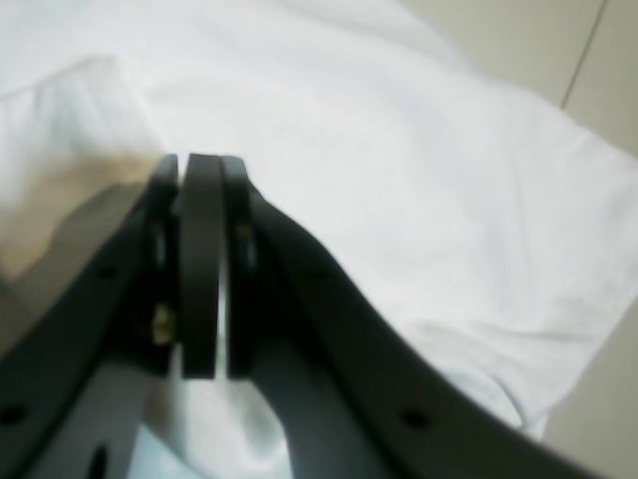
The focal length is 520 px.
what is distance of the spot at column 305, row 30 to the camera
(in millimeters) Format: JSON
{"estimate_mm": 173}
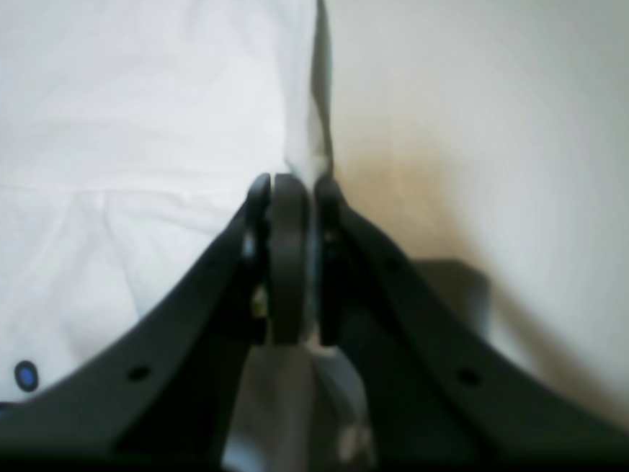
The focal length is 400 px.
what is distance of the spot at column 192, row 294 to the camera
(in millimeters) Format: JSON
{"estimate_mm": 76}
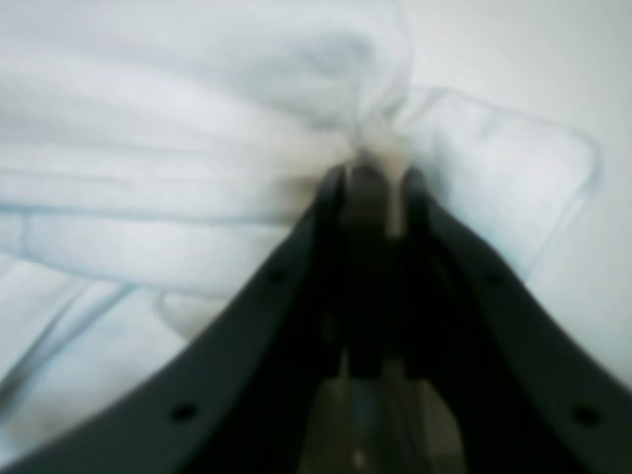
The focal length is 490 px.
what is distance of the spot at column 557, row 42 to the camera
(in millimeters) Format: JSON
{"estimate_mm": 114}
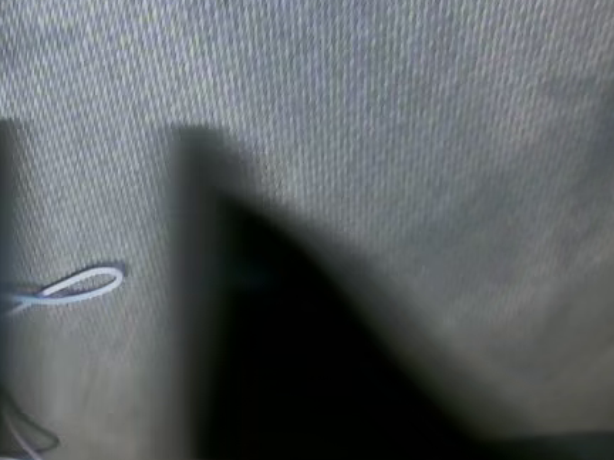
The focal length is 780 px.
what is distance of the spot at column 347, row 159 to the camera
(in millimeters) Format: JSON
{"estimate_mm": 693}
